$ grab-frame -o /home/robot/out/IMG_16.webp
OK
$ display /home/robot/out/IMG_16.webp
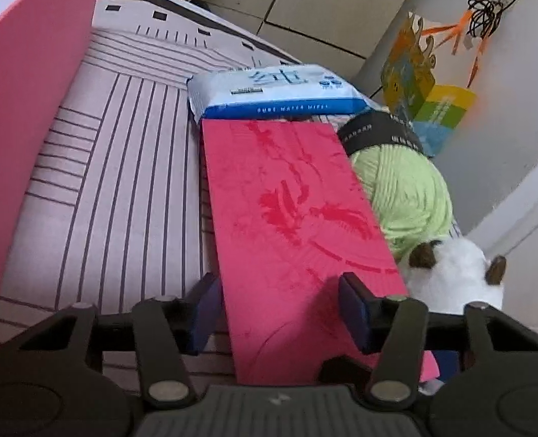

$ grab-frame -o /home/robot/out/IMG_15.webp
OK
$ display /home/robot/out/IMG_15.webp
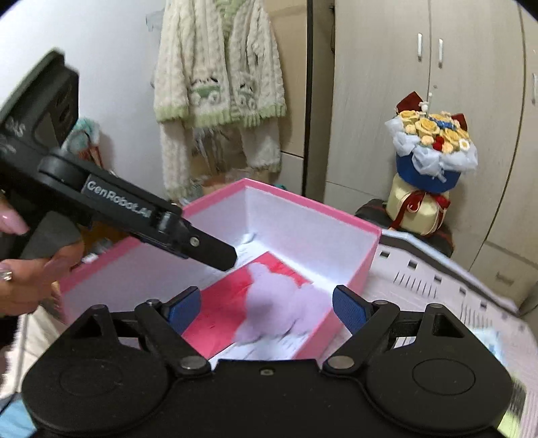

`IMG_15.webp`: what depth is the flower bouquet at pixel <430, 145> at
0.480 meters.

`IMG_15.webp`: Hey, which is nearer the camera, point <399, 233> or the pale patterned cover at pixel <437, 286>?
The pale patterned cover at pixel <437, 286>.

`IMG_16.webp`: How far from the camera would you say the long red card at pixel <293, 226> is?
0.188 meters.

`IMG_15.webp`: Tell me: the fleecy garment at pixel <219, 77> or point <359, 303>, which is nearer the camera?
Point <359, 303>.

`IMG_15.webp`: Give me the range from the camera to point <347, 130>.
0.857 meters.

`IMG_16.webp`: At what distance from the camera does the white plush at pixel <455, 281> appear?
0.179 meters.

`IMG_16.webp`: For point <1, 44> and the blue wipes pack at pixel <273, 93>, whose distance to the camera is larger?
The blue wipes pack at pixel <273, 93>.

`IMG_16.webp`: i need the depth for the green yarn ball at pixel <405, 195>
0.217 meters.

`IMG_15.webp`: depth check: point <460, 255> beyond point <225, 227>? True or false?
True.

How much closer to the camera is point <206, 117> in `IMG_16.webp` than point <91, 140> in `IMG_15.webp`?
0.766 meters.

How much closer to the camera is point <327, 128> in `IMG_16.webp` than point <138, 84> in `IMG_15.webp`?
0.868 meters.

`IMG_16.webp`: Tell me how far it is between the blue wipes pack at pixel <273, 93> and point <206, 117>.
0.048 meters.

